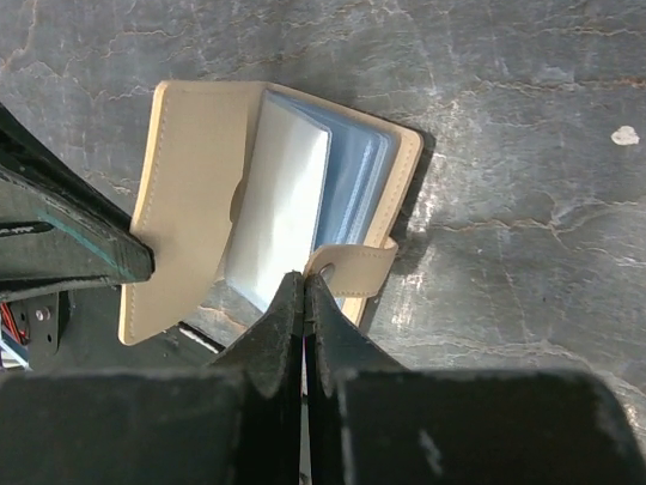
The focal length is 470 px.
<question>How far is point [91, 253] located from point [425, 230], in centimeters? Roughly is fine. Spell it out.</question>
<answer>thirteen centimetres</answer>
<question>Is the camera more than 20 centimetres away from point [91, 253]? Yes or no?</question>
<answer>no</answer>
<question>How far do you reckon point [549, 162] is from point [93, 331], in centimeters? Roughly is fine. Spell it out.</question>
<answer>thirty-one centimetres</answer>
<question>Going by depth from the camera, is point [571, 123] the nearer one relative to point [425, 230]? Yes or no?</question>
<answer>yes</answer>
